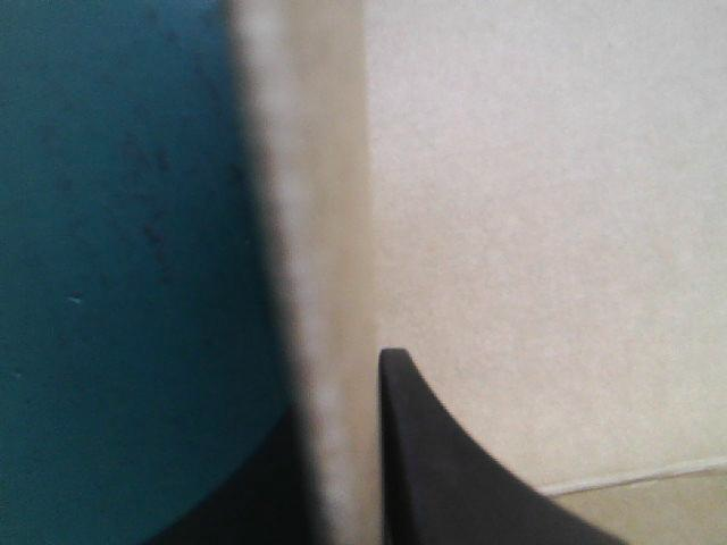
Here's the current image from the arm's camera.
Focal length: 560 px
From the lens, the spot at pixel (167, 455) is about 17 centimeters away.
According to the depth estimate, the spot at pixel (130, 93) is 13 centimeters from the camera.
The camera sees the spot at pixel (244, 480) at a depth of 7 centimeters.
